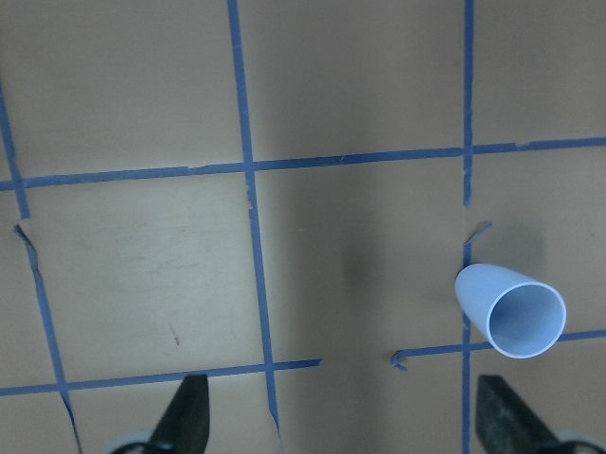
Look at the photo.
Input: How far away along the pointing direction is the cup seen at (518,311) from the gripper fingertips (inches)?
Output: 12.4 in
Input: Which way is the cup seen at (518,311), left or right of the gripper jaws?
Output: Right
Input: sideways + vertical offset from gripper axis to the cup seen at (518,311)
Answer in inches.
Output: Right by 8.6 in; down by 2.7 in
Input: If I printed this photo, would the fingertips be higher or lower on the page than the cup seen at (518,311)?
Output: Lower
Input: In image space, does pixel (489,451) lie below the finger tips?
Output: Yes
